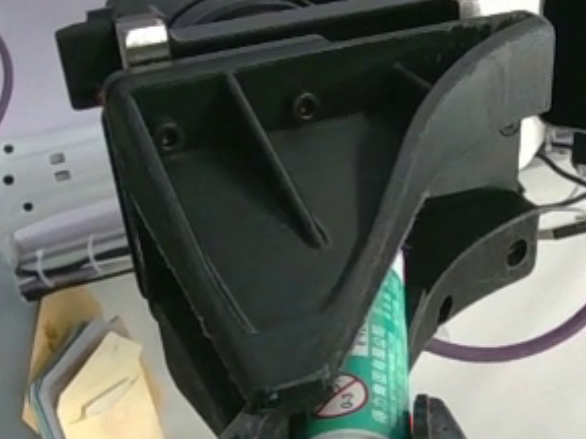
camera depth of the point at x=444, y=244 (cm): 20.9
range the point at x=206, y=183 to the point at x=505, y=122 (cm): 7.5
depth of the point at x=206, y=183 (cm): 17.5
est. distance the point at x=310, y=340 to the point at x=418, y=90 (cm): 7.6
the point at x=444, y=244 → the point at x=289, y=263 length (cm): 6.7
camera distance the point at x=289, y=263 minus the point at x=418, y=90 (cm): -3.8
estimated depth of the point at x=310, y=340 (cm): 13.6
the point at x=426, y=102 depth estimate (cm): 18.0
